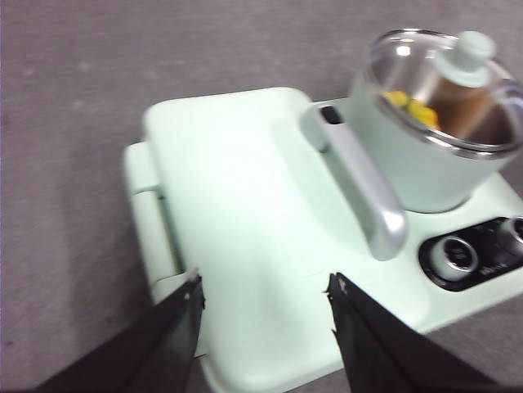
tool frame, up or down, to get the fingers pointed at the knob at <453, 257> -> Down.
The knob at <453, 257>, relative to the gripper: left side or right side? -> Right.
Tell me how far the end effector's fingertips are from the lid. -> 34.1 cm.
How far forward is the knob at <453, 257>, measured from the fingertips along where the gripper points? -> 16.9 cm.
